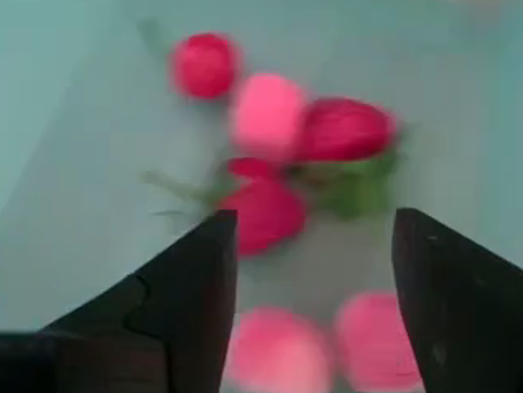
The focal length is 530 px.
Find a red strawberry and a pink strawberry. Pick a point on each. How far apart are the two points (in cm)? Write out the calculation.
Red strawberry: pixel (348, 127), depth ~ 16.3 cm
Pink strawberry: pixel (268, 205), depth ~ 15.9 cm
Difference in the image plane ~ 3.4 cm
Depth difference = 16.3 - 15.9 = 0.4 cm
Straight-line distance = sqrt(difference in the image plane**2 + depth difference**2) = sqrt(3.4**2 + 0.4**2) = 3.4 cm
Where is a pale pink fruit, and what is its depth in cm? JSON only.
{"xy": [376, 354], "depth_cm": 14.1}
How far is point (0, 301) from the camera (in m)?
0.17
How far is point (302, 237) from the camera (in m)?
0.18
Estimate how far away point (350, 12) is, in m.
0.22
